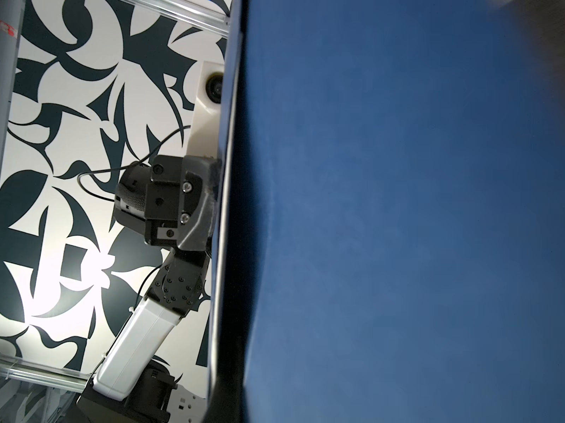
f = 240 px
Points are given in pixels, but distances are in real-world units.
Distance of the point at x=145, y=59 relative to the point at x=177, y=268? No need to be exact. 59 cm.
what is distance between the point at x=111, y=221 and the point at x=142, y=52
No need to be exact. 43 cm.
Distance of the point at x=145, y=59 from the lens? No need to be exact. 58 cm.
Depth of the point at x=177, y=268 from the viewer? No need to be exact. 25 cm.
